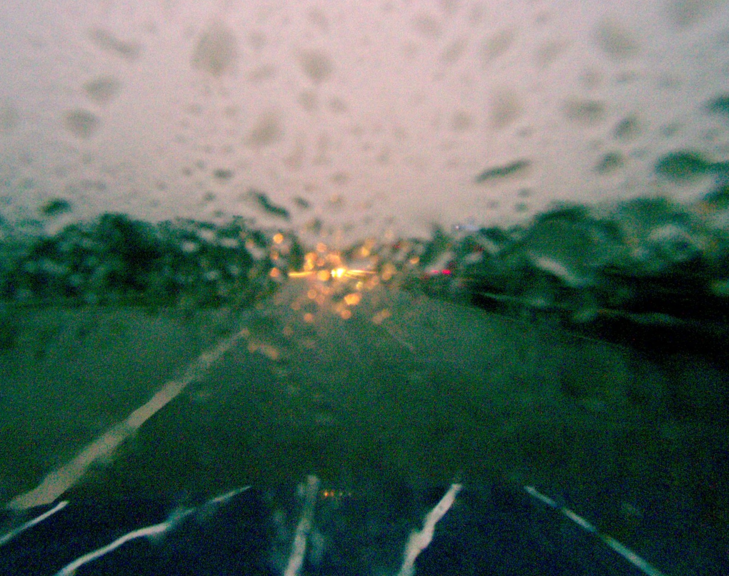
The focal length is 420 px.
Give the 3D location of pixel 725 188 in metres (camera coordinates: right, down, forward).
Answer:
(31.23, -8.82, 40.58)

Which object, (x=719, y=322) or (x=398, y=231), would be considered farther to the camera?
(x=719, y=322)

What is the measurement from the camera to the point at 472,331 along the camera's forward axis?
10960 millimetres

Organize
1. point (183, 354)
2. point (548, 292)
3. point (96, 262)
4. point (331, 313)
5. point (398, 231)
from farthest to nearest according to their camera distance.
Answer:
1. point (96, 262)
2. point (331, 313)
3. point (548, 292)
4. point (183, 354)
5. point (398, 231)

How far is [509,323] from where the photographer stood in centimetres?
1265

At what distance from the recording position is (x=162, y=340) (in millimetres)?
10919

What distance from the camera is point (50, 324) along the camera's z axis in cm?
1697

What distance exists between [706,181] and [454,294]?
34.1 meters

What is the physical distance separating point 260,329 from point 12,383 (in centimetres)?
629

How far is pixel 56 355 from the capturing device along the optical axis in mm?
9292

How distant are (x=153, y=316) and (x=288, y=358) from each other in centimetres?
1194

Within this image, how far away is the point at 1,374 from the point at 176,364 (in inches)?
133

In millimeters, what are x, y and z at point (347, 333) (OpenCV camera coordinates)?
(-508, 1170, 10890)

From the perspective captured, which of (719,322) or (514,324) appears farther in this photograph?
(514,324)

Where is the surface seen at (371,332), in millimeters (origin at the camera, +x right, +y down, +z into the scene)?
(121, 1148, 11145)

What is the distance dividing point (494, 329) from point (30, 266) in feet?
291

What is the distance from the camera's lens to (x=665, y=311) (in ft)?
27.6

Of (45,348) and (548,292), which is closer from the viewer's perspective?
(45,348)

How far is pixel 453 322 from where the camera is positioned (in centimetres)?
1285

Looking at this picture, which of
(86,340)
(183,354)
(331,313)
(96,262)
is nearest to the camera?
(183,354)

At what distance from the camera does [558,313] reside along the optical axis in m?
13.8

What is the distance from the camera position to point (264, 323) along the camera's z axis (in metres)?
13.4

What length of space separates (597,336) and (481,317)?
4392mm
